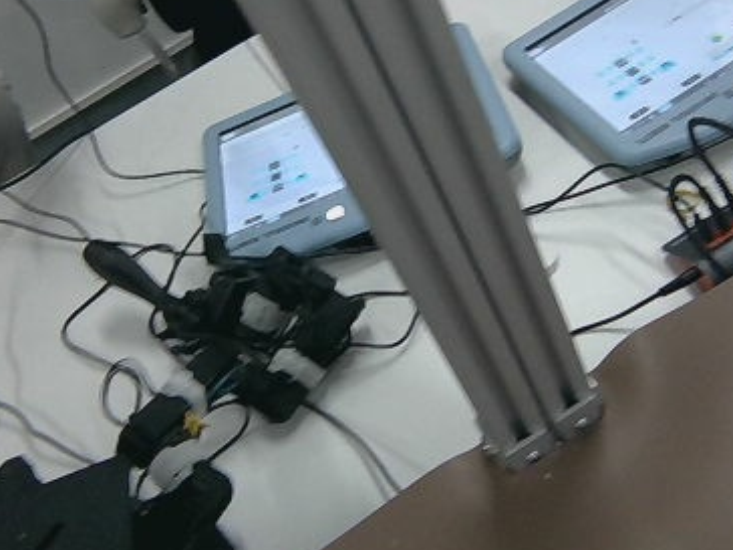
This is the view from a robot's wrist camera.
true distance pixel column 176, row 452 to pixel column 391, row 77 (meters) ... 0.398
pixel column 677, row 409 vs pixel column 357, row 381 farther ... pixel column 357, row 381
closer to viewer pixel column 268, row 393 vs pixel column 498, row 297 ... pixel column 498, row 297
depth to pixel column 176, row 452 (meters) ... 0.659
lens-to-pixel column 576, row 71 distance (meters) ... 0.816
